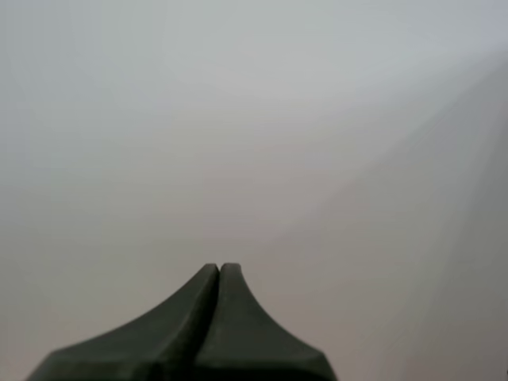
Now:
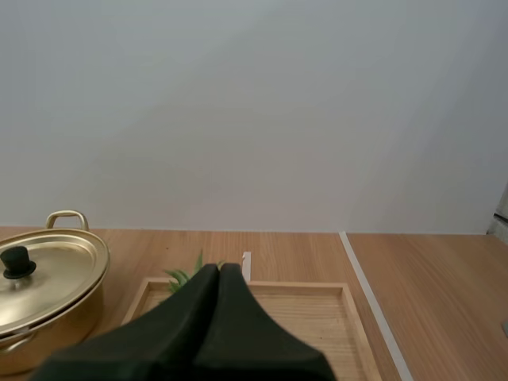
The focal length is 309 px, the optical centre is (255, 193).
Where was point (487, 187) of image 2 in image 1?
[487, 349]
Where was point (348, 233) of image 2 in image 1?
out of view
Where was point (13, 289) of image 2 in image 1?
out of view
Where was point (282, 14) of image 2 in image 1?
[295, 231]
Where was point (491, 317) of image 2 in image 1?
out of view
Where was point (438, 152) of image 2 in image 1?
[433, 320]
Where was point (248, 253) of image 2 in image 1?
out of view
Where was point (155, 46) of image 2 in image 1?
[207, 254]
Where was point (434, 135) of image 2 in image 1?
[426, 307]
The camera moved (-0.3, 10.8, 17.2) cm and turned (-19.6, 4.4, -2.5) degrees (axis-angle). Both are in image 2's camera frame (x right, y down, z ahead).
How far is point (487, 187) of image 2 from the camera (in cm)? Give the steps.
Same point in image 1: (487, 349)
Lens distortion: small
With the camera's turn undone = (487, 349) rotated by (19.6, -4.4, 2.5) degrees = (427, 235)
Shift in x = 427 - 487 = -60 px
Pixels from centre = 427 - 255 = 172 px
Depth = (focal length * move right - pixels from centre * move ahead) / shift = (309 * (-0.3) - 172 * 17.2) / (-60) = (-92.7 - 2958.4) / (-60) = -3051.1 / (-60) = 50.9 cm
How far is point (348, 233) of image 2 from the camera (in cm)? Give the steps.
Same point in image 1: out of view, so can't triangulate
Depth by eye: about 54.2 cm
